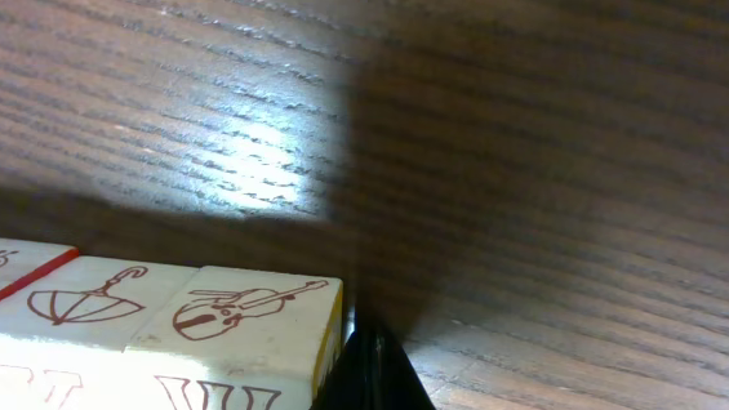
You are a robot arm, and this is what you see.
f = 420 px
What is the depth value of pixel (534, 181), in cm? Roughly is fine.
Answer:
8 centimeters.
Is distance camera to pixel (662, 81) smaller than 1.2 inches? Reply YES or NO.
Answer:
NO.
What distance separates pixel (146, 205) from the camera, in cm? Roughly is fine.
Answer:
9 centimeters.
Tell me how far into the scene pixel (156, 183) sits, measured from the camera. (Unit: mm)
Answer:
85 millimeters.
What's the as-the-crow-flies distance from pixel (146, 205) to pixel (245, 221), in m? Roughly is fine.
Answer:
0.02 meters.
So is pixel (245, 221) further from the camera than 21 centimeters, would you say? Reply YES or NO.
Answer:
NO.
